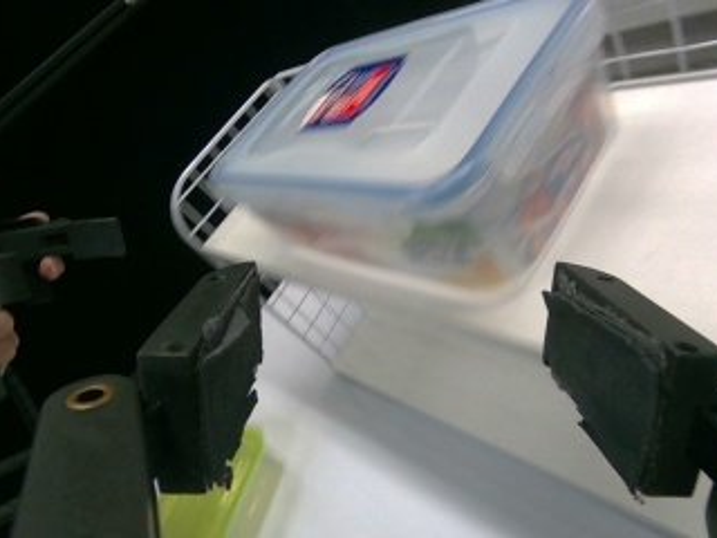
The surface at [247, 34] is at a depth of 124.1 centimetres.
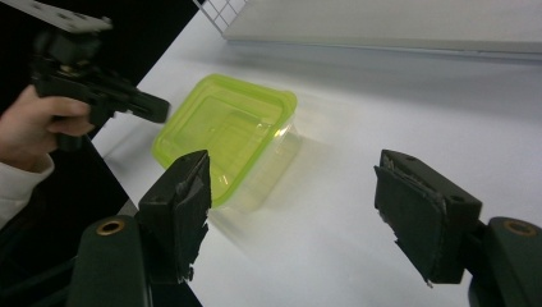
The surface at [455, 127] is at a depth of 18.9 centimetres.
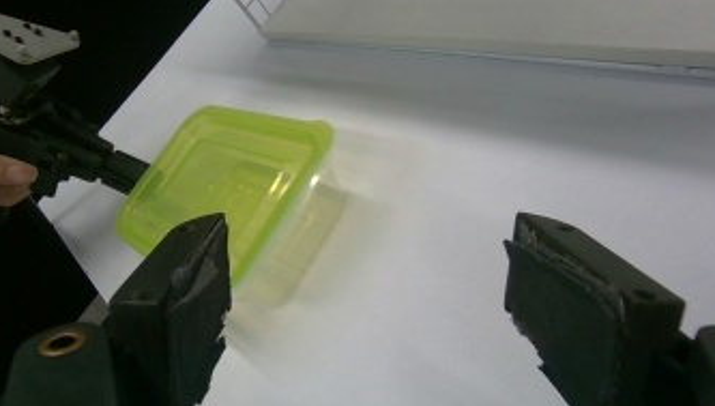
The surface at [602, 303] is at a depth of 7.5 centimetres.
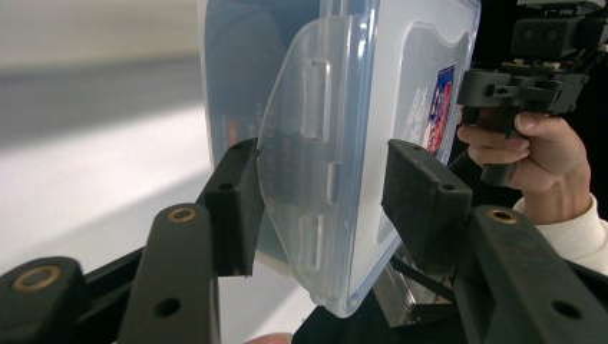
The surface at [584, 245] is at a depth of 32.2 centimetres.
